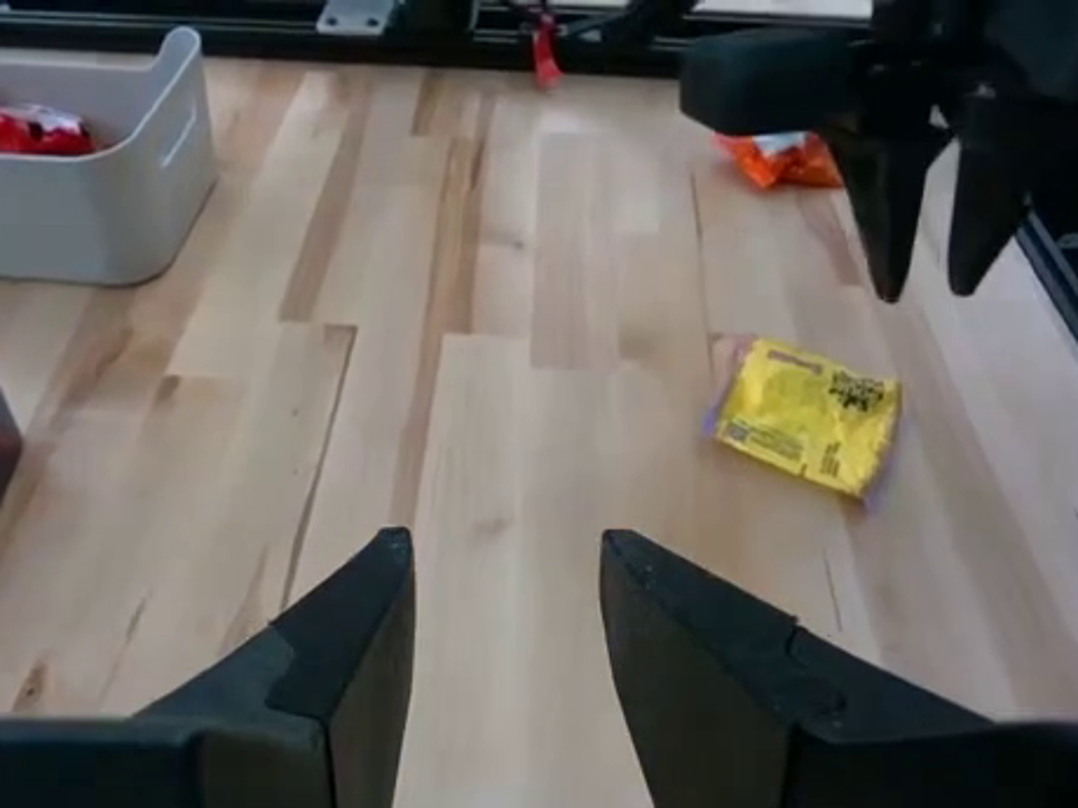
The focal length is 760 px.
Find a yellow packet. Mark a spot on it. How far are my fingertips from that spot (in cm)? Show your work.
Where the fingertips would meet: pixel (510, 561), depth: about 11.0 cm
Yellow packet: pixel (804, 413), depth: about 34.0 cm
Forward = object depth - fingertip depth = 34.0 - 11.0 = 23.0 cm
Right of the fingertips: about 15.4 cm
Down from the fingertips: about -2.6 cm
Distance = sqrt(forward^2 + right^2 + down^2) = sqrt(23.0^2 + 15.4^2 + (-2.6)^2) = 27.8 cm
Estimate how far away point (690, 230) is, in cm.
43.7
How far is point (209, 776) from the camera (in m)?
0.037
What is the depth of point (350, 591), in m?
0.084
